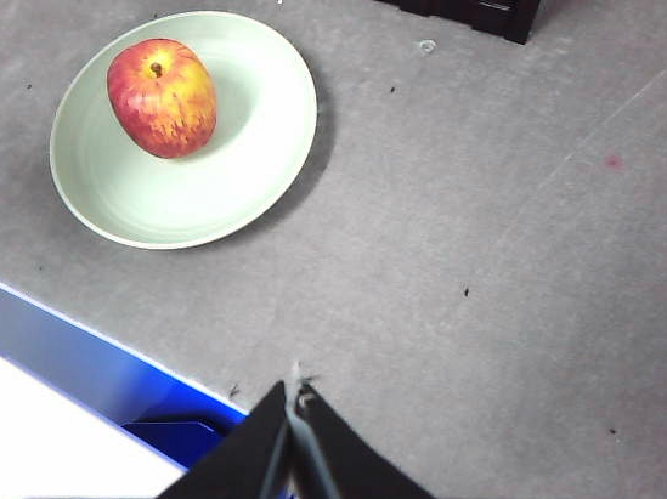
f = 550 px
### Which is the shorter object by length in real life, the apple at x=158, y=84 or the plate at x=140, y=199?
the apple

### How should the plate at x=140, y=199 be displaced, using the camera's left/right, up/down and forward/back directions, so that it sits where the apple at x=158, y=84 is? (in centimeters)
2.7 cm to the right, then 6.5 cm up, then 5.2 cm back

